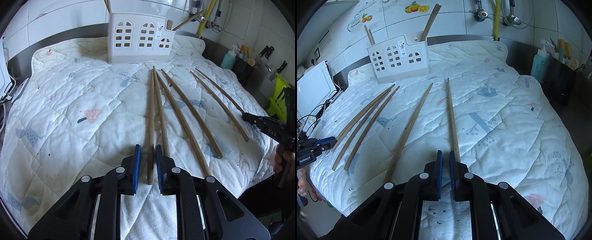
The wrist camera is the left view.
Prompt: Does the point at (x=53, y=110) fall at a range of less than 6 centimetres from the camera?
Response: No.

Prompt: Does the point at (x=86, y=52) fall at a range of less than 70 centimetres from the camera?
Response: Yes.

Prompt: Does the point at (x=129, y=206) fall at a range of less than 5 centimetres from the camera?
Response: No.

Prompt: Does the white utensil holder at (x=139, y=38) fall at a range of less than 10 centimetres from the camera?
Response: No.

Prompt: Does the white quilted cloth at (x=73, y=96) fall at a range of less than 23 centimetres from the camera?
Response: Yes.

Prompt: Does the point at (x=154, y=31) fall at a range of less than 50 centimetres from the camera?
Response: Yes.

